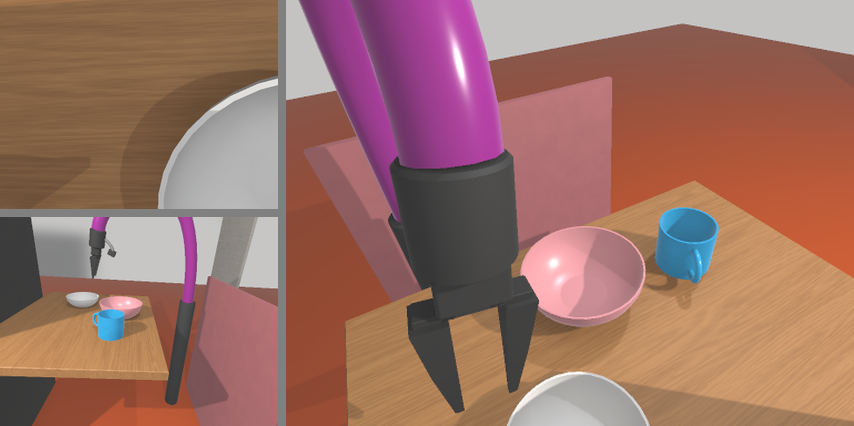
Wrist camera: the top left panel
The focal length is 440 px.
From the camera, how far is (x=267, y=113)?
244 millimetres

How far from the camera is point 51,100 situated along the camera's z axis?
0.281 metres

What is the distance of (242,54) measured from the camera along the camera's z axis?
0.800 ft

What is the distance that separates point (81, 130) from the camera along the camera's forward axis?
0.931ft
